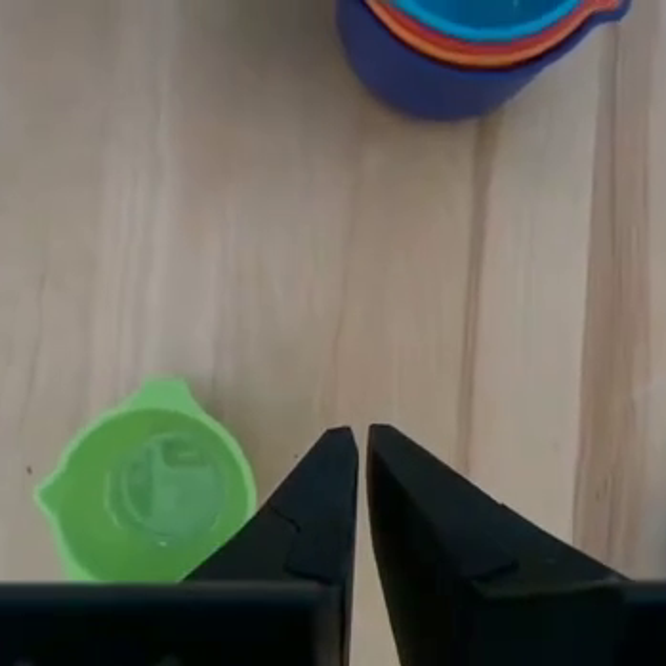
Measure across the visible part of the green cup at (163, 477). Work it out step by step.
Actual span ~ 6.5 cm
Opposite edges: (64, 559), (225, 427)
Apparent span = sqrt((225 - 64)**2 + (559 - 427)**2) = 208 px
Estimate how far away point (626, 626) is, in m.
0.035
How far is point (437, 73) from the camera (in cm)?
18.7
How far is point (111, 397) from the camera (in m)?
0.226
